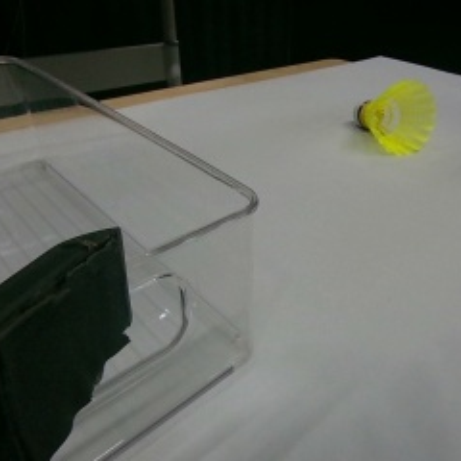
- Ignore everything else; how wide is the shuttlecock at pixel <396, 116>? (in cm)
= 6.3
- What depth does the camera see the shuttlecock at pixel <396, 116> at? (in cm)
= 38.4
